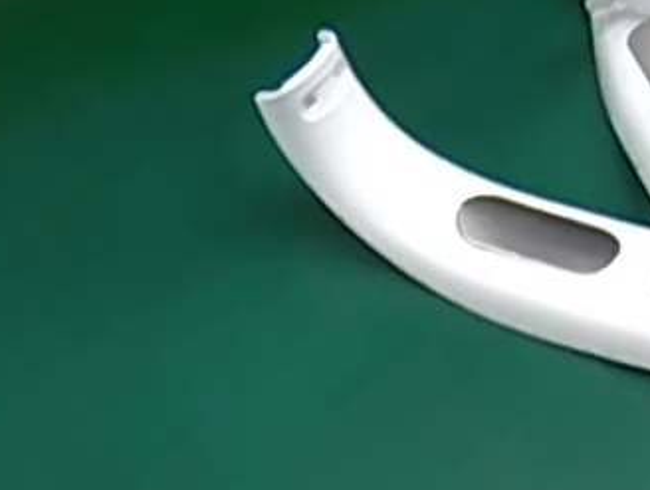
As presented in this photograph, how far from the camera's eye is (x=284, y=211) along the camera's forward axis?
16.88 inches

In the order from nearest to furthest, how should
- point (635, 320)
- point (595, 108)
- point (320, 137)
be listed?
point (635, 320) < point (320, 137) < point (595, 108)

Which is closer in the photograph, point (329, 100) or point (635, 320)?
point (635, 320)

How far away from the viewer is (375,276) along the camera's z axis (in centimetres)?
40.7

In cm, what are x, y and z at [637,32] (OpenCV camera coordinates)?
(13.1, -8.9, 46.5)

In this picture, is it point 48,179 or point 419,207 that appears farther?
point 48,179

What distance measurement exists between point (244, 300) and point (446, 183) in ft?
0.27

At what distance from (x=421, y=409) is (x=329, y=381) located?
33mm

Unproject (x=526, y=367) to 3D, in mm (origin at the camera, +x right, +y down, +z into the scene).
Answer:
(66, 41, 374)

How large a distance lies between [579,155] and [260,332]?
0.14m

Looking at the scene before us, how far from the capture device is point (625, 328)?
361 millimetres

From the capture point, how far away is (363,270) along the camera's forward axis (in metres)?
0.41

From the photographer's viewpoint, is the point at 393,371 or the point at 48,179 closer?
the point at 393,371

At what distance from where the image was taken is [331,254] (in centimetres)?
41.4

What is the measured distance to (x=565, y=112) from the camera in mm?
457

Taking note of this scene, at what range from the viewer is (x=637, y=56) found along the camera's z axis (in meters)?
0.45

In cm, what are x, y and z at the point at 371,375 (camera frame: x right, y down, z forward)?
(1.6, 4.3, 38.8)

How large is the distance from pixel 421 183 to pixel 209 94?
0.13m

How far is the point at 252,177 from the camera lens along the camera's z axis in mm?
441

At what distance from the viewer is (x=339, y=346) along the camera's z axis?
0.40 metres

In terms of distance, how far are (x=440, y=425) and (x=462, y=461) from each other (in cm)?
1.6

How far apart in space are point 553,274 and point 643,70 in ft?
0.37

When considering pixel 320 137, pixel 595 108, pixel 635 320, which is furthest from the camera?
pixel 595 108
